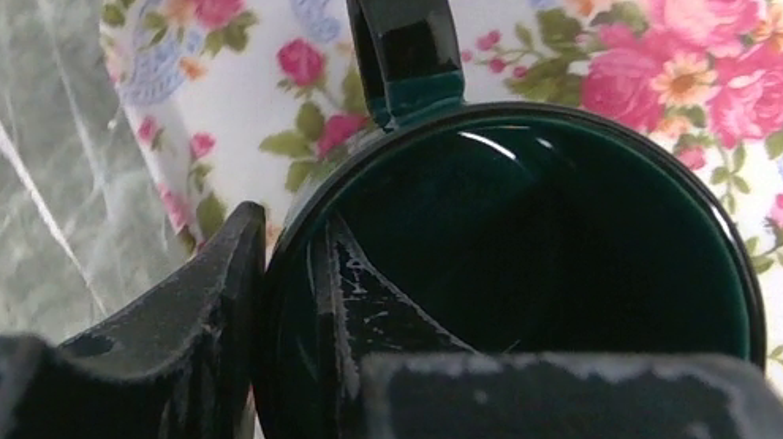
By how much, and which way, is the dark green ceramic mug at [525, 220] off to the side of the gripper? right: 5.6 centimetres
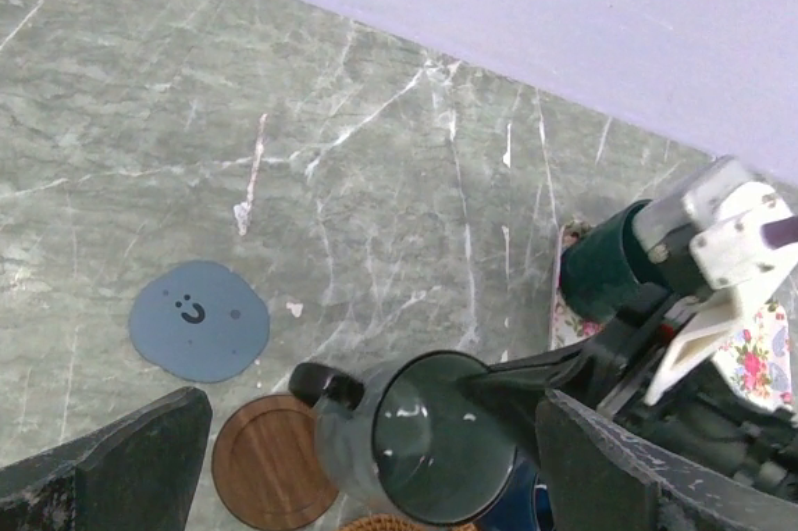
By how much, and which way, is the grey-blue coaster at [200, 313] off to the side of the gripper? left: 12.6 centimetres
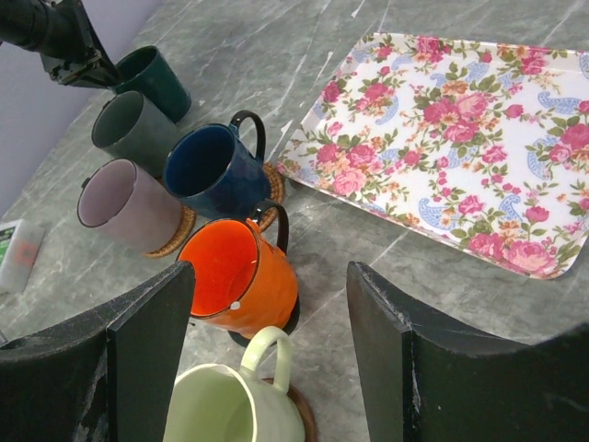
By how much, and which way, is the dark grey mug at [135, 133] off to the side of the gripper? left: 17.7 centimetres
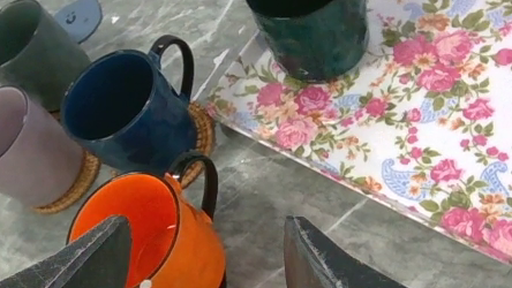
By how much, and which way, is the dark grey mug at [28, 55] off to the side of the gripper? left: 18.3 centimetres
